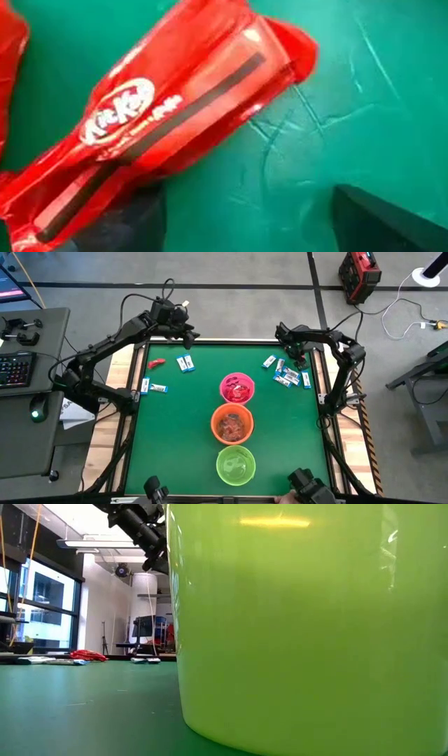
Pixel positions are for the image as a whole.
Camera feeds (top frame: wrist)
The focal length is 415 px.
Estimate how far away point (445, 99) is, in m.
0.109
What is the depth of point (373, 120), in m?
0.108
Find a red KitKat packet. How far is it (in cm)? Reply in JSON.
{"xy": [151, 110], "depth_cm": 8.8}
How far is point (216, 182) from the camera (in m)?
0.107
